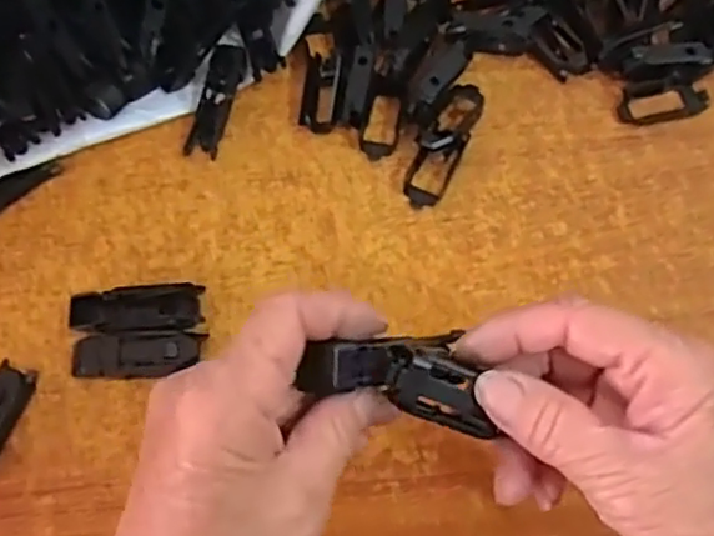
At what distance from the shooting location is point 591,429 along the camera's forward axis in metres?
0.244

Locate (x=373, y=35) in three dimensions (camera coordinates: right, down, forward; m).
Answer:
(0.010, -0.134, 0.434)

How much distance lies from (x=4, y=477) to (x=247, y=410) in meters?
0.202

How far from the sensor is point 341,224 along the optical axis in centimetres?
41.5

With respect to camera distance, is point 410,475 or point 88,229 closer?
point 410,475

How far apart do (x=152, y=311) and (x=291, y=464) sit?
0.169 meters

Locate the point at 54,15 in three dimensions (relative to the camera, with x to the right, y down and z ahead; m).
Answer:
(-0.172, -0.143, 0.422)

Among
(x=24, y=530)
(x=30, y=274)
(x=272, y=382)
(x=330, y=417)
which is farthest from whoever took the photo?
(x=30, y=274)

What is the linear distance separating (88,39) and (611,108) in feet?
0.986

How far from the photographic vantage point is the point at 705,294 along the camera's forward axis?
399 mm

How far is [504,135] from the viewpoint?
0.433 metres

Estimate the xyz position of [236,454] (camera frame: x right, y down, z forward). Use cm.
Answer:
(-3.6, 5.5, 22.6)

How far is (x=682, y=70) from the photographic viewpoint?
0.443 m

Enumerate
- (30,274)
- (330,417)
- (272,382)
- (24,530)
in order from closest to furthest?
(272,382) → (330,417) → (24,530) → (30,274)

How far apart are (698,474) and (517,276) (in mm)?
180

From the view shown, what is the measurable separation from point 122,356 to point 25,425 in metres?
0.060

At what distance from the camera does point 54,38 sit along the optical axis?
42.0 cm

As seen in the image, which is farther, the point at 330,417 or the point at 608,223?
the point at 608,223

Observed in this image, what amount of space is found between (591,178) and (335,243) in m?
0.147

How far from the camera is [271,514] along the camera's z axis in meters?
0.228

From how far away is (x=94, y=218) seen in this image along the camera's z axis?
41.4 centimetres

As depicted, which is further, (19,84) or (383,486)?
(19,84)

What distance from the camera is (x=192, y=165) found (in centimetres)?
42.7
